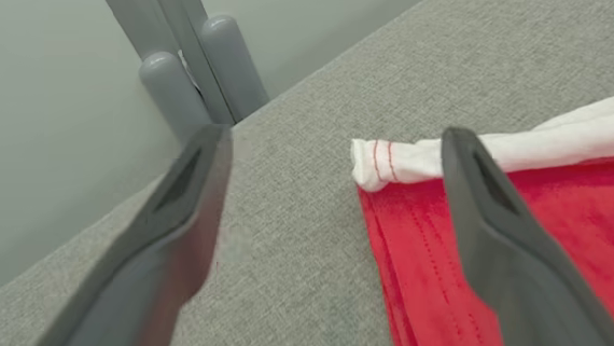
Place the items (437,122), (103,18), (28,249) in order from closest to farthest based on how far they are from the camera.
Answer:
(437,122)
(103,18)
(28,249)

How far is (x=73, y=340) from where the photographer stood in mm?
69

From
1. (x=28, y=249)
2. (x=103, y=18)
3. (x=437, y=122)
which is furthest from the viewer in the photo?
(x=28, y=249)

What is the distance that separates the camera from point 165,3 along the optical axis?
1.472 feet

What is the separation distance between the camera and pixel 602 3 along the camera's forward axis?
26.6 centimetres

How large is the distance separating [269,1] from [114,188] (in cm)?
24.5

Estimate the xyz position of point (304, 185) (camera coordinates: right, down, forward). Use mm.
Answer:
(-1, 5, 233)

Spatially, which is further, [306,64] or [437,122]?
[306,64]

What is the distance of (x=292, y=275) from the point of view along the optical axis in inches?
8.03

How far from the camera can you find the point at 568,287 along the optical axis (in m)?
0.074

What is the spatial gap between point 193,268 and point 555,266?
5.6 cm

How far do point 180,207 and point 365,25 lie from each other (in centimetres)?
54.8

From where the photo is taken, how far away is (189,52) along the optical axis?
49.2 cm

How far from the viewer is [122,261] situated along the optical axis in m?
0.081

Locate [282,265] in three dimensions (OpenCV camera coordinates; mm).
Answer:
(-9, 35, 208)

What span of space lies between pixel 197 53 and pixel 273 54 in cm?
8.8

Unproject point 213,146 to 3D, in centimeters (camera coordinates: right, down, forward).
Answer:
(-1.8, -0.5, 10.1)

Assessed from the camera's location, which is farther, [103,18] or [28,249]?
[28,249]

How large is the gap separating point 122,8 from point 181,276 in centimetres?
39.9

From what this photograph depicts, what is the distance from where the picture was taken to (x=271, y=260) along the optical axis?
0.690 ft

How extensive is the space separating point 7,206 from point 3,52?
15.4cm

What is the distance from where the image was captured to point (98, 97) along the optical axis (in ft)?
1.535
